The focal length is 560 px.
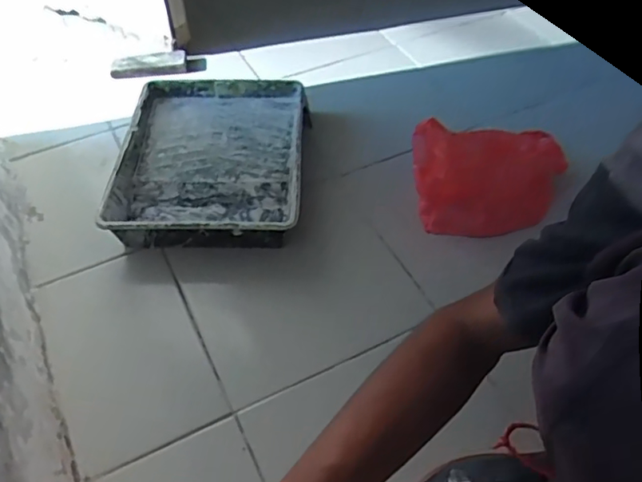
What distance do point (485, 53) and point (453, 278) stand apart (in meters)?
0.593

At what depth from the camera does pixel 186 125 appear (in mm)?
959

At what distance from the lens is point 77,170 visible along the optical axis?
0.959 metres

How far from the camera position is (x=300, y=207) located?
0.804 meters

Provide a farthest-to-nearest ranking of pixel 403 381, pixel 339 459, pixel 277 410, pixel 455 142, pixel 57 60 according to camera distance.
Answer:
1. pixel 57 60
2. pixel 455 142
3. pixel 277 410
4. pixel 403 381
5. pixel 339 459

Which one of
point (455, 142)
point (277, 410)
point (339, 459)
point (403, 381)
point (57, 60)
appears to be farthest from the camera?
point (57, 60)

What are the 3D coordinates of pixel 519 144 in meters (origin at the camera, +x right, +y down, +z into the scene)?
(0.313, -0.153, 0.875)

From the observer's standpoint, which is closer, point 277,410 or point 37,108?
point 277,410

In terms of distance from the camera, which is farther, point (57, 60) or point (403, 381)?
point (57, 60)

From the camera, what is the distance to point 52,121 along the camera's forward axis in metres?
1.214

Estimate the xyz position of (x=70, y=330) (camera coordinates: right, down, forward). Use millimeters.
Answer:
(-353, 127, 783)

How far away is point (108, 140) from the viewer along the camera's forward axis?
1011 mm

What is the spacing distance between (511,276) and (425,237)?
0.463 meters

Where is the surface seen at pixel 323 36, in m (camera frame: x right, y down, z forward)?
(0.006, -0.440, 1.192)

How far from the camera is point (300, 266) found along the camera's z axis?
881 millimetres

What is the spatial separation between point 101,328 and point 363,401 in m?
0.529

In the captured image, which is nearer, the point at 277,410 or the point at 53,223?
the point at 277,410

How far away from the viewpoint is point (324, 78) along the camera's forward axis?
119.1cm

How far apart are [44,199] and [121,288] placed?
0.209 meters

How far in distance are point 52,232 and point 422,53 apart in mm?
791

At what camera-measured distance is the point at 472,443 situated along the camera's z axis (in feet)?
2.298

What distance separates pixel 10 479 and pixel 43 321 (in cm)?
30.9

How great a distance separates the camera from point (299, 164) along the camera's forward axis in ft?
2.762
